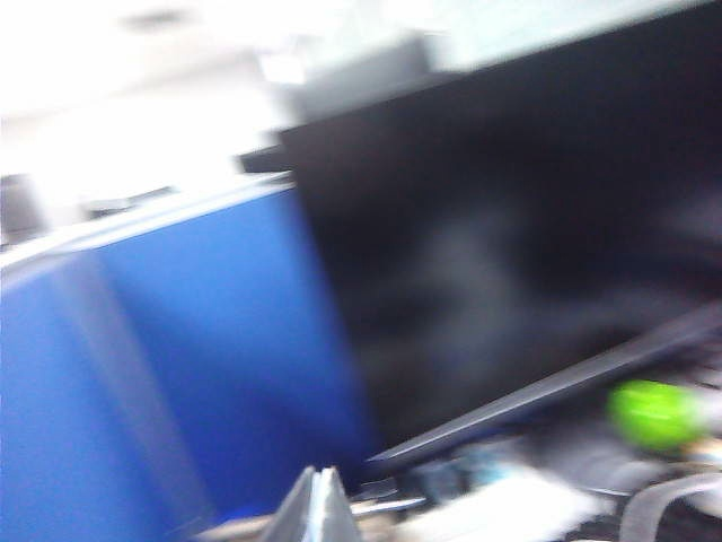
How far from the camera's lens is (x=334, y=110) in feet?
1.546

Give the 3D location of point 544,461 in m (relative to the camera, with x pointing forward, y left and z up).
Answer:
(0.668, -0.226, -0.245)

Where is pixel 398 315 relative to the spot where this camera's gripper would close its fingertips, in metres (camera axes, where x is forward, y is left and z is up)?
(0.427, -0.038, -0.006)

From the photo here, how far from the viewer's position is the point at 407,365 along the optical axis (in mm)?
534

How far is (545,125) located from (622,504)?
0.393m

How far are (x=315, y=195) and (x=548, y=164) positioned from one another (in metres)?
0.243

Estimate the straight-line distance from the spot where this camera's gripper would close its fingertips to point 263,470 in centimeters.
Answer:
62.3

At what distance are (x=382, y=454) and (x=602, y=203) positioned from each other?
1.168 feet

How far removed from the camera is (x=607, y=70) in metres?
0.527

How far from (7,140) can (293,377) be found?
6.729 feet

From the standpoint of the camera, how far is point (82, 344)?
0.514 meters

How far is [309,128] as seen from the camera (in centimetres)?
46.6

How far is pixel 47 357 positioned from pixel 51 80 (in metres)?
2.057

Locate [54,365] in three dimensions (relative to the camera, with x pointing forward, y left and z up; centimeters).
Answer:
(45.8, 28.1, -8.3)

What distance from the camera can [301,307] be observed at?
0.639 meters

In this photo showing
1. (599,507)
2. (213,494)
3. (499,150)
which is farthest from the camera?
(213,494)

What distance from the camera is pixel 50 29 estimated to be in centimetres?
201.1

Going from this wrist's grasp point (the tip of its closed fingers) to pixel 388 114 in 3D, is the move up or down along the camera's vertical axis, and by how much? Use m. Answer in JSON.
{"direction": "up", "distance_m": 0.186}

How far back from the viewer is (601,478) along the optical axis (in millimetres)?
608

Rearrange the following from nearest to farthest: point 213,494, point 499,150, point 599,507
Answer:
point 499,150 → point 599,507 → point 213,494

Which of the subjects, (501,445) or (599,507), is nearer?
(599,507)

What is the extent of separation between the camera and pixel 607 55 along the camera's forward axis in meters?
0.525

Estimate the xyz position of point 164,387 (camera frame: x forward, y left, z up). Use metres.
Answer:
(0.614, 0.246, -0.138)

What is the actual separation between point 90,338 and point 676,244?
64.1 centimetres

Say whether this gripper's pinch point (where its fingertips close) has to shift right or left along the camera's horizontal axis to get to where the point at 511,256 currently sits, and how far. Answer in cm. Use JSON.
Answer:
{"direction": "right", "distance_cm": 15.7}

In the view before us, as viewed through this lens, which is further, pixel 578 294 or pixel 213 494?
pixel 213 494

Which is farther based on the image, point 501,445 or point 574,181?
point 501,445
